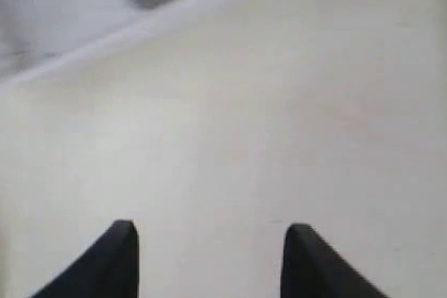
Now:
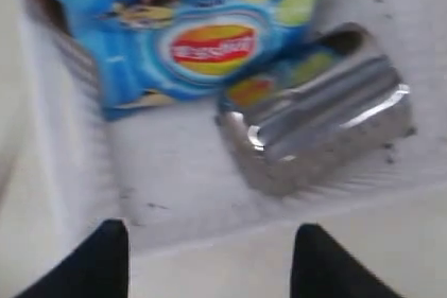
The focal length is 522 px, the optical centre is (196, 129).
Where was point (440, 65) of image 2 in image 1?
out of view
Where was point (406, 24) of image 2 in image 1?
out of view
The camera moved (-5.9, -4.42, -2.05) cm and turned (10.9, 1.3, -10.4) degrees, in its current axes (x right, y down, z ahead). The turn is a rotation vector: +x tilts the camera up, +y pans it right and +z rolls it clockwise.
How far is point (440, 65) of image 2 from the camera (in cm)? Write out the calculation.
In image 1: out of view, so can't triangulate
Estimated depth ≈ 30.6 cm
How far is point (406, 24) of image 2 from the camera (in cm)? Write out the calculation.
In image 1: out of view, so can't triangulate
Estimated depth ≈ 31.1 cm
